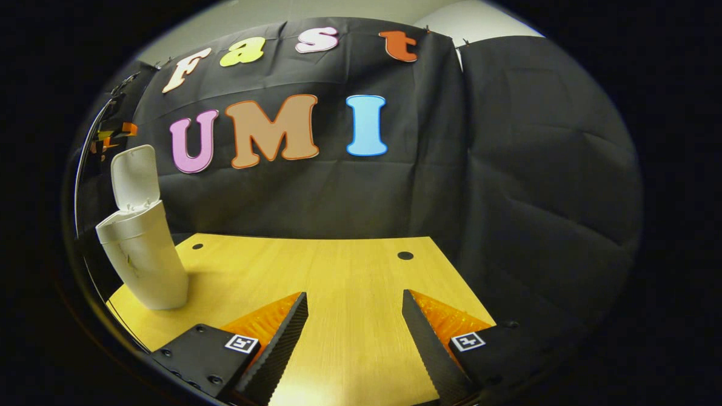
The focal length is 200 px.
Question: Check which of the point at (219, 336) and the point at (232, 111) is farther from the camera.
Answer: My answer is the point at (232, 111).

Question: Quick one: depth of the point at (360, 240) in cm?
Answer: I'd say 79.2cm.

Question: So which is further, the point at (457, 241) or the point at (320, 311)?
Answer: The point at (457, 241) is the farther one.

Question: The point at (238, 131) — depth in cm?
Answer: That's 65.7cm.

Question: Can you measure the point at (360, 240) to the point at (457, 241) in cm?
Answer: Roughly 52.9cm in a straight line.

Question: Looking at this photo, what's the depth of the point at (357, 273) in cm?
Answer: The point at (357, 273) sits about 55.0cm away.

